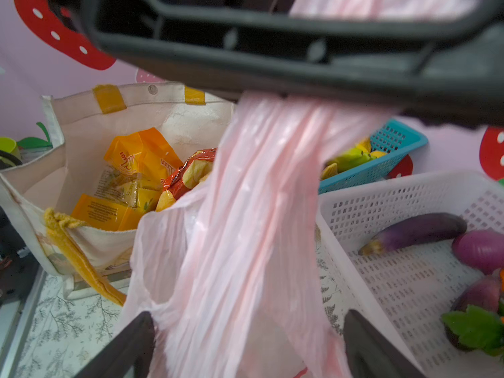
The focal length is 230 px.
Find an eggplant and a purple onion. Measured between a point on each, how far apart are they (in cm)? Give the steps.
Eggplant: pixel (434, 227), depth: about 39.2 cm
Purple onion: pixel (485, 249), depth: about 34.3 cm
Gap across the image: about 4.5 cm
Depth gap = 39.2 - 34.3 = 4.9 cm
Straight-line distance = sqrt(gap across the image^2 + depth gap^2) = sqrt(4.5^2 + 4.9^2) = 6.7 cm
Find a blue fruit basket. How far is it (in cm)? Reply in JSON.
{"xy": [396, 139], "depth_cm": 52.8}
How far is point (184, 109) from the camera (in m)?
0.382
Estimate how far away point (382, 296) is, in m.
0.342
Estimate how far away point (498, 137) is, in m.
0.385
